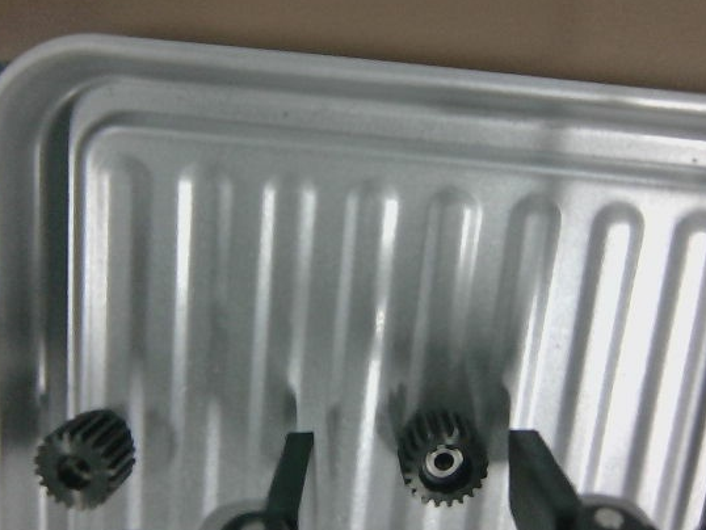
The tray at [22, 260] lies at roughly 0.147 m from the camera.
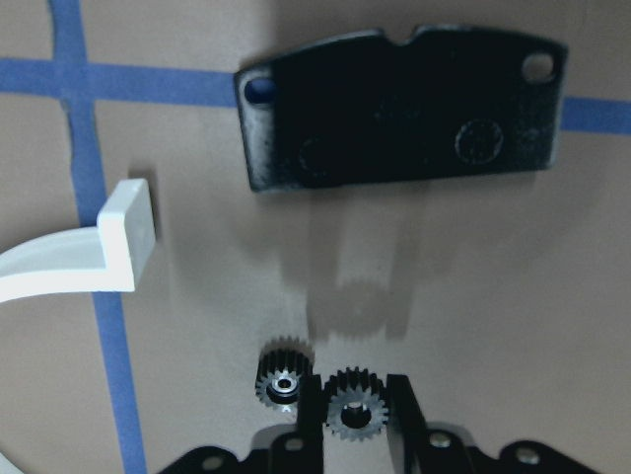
The small black bearing gear at [353, 412] lies at roughly 0.147 m from the camera.
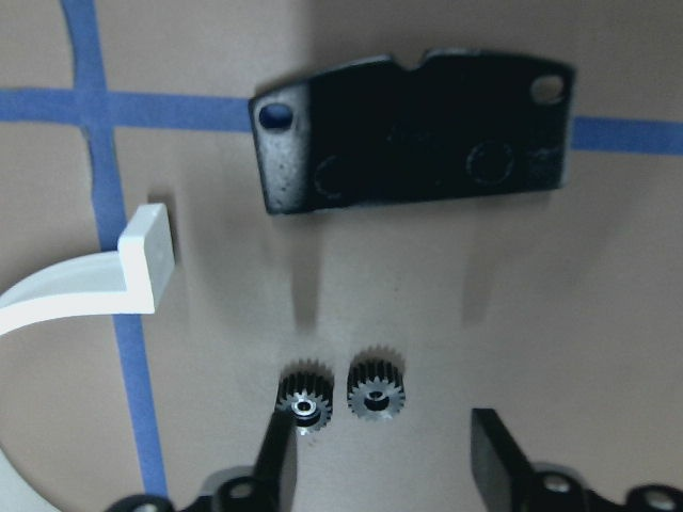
The gears at [376, 388] lies at roughly 0.182 m from the camera.
